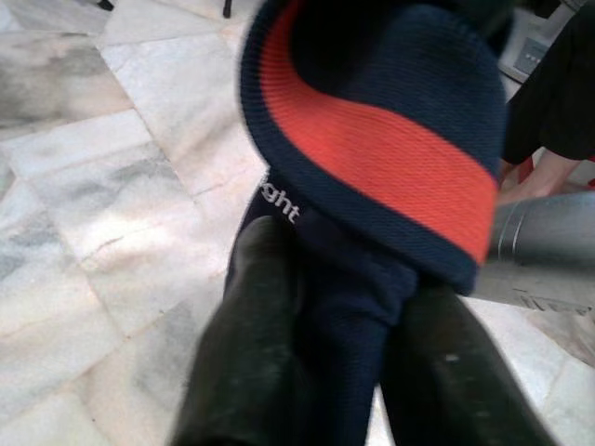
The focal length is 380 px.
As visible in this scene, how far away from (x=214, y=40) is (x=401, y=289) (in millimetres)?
1190

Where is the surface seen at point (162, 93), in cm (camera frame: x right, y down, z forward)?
(-36.8, -34.3, 98.8)

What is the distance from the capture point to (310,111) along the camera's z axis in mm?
70

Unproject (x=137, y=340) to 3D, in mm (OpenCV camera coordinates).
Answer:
(-331, 236, 752)

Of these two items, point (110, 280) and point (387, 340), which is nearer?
point (387, 340)

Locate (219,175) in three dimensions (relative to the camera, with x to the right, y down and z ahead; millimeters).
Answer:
(-200, -118, 921)

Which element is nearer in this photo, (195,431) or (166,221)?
(195,431)

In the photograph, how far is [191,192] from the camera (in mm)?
892

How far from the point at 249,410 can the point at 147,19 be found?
1268mm

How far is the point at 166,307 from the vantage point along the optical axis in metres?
0.787

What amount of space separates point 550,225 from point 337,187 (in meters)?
0.287

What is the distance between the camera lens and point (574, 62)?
62.5 cm

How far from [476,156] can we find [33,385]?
34.65 inches

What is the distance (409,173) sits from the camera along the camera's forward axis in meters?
0.063

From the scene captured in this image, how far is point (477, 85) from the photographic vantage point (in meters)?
0.066

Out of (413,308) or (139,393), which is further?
(139,393)

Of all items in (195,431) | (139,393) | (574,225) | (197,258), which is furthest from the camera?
(197,258)

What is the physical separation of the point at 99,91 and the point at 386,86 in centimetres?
108.7

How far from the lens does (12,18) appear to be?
1.008 metres

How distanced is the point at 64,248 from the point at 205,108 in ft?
1.573

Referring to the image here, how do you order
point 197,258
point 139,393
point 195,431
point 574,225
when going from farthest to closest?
point 197,258 > point 139,393 > point 574,225 > point 195,431

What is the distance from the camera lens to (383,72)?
67mm

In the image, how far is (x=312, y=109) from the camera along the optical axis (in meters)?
0.070
